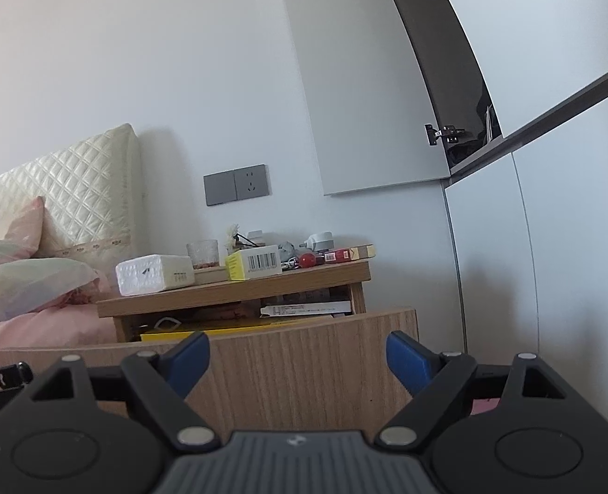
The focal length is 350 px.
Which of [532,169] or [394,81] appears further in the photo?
[394,81]

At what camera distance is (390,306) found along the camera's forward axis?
35.58 inches

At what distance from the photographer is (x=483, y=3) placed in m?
0.45

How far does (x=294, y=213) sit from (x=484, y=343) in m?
0.60

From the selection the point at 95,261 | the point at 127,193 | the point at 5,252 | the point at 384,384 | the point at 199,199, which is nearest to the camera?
the point at 384,384

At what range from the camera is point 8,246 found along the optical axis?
0.62 metres

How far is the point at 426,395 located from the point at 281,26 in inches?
44.85

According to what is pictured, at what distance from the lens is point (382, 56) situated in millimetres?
897

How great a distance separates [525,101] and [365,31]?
2.120ft

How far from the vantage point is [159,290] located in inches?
19.94

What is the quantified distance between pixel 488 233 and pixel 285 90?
0.67 m

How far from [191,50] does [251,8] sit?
247 mm

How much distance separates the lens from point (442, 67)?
0.88 meters

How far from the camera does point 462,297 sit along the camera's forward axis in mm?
883

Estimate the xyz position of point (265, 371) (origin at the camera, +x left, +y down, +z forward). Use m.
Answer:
(0.026, 0.086, 0.227)

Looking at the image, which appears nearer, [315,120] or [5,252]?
[5,252]

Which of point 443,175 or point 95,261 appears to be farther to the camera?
point 443,175

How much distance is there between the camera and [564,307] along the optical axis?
438 millimetres

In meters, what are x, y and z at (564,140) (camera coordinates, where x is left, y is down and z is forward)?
(-0.379, -0.156, 0.381)

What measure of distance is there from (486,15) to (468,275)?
626mm

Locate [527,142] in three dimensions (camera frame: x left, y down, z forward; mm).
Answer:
(-383, -181, 486)

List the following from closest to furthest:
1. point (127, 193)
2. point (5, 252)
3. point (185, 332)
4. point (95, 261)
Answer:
point (185, 332), point (5, 252), point (95, 261), point (127, 193)

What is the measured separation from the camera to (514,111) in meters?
0.48
